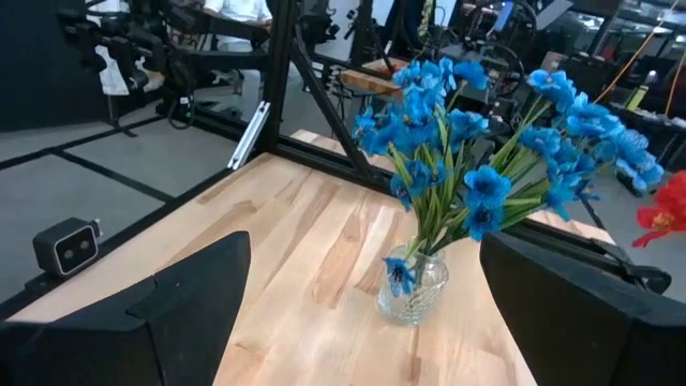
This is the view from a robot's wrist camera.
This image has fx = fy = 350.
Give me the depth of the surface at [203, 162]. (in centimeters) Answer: ~240.3 centimeters
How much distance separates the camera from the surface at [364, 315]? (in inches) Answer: ~16.7 inches
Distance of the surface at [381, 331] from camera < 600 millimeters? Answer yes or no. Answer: Yes
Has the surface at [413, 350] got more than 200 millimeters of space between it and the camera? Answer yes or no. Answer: Yes
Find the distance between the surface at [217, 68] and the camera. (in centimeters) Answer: ~81.0 centimeters
